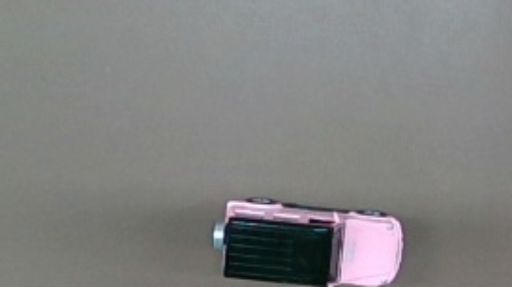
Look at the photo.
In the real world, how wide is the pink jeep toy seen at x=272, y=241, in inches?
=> About 2 in, judging by the image.
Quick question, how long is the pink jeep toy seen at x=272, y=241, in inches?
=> Maybe 5 in.
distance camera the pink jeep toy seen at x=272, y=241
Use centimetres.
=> Approximately 48 cm.
